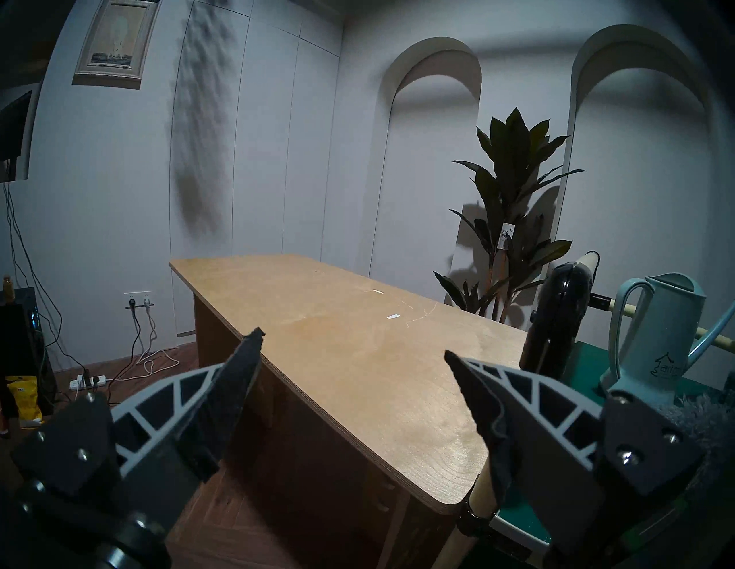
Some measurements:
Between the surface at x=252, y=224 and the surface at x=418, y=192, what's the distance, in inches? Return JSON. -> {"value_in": 49}
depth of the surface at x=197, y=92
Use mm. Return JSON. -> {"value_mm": 1475}
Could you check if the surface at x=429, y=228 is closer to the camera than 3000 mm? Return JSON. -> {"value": true}
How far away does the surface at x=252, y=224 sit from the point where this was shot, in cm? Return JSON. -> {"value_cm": 200}
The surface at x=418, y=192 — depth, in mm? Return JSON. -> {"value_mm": 2001}
